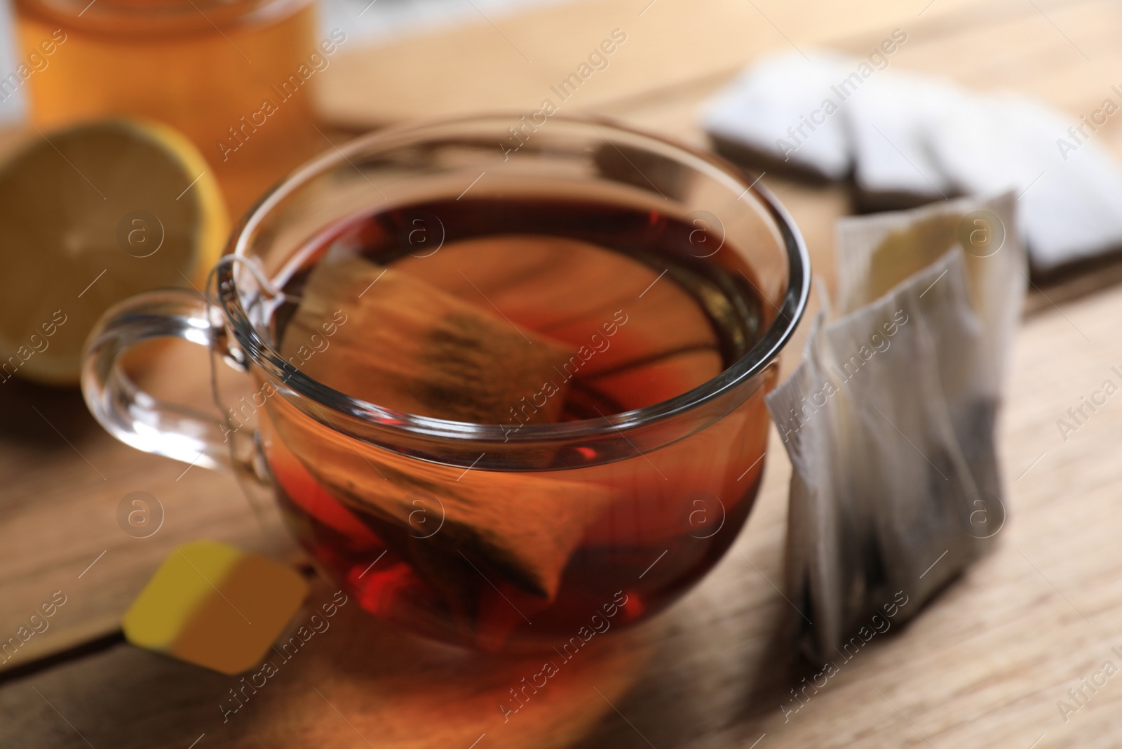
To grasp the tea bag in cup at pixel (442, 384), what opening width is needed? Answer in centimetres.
Best guess: 4.0 cm.
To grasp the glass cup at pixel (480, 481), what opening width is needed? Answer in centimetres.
Best guess: 10.0 cm.
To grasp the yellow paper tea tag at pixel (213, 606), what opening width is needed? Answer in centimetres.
Best guess: 3.0 cm.
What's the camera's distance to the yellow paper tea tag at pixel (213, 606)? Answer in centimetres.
The yellow paper tea tag at pixel (213, 606) sits about 26.4 cm away.
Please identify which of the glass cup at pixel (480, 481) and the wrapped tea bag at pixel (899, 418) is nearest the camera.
The glass cup is nearer the lens.
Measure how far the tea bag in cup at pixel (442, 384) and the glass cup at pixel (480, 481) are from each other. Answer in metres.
Roughly 0.025 m in a straight line.
